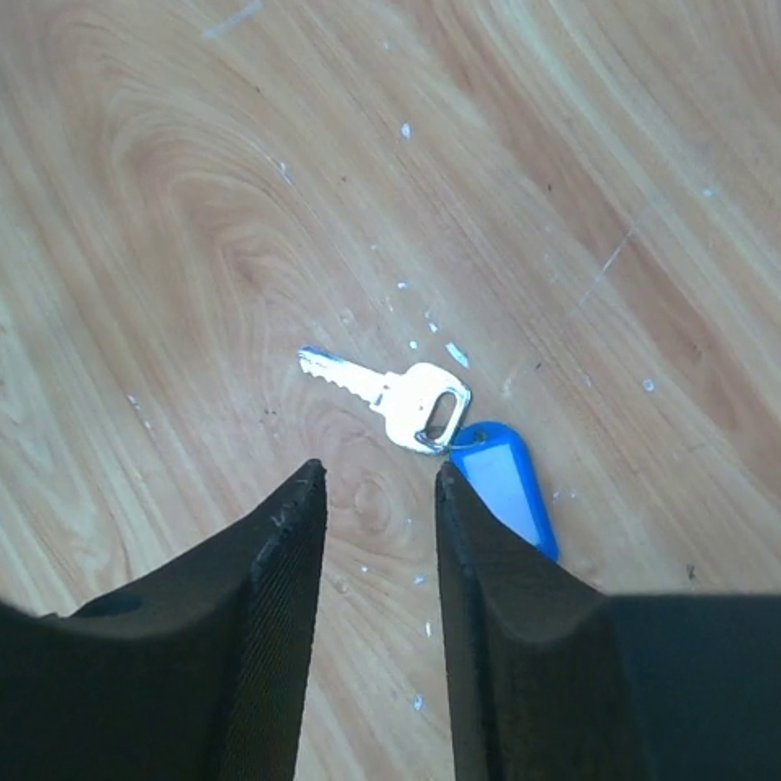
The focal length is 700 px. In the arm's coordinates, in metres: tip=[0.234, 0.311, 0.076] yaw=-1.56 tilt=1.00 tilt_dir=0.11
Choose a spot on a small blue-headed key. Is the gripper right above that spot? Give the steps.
Small blue-headed key: at (492, 459)
Where the gripper would land: (417, 477)
Offset right in the picture ≈ 0.022 m
Offset up in the picture ≈ 0.005 m
Picture right, in the arm's axes = (cos(yaw), sin(yaw)) = (cos(-1.56), sin(-1.56)) = (0.011, -1.000)
Picture up, in the arm's axes = (-sin(yaw), cos(yaw)) = (1.000, 0.011)
Move = offset right × picture right + offset up × picture up = 0.022 × (0.011, -1.000) + 0.005 × (1.000, 0.011) = (0.005, -0.022) m
Goal = tip + move = (0.234, 0.311) + (0.005, -0.022) = (0.239, 0.289) m
Distance to move = √(0.005² + (-0.022)²) = 0.023 m
Lined up (within 0.02 m)? 0.023 ≥ 0.02, so no
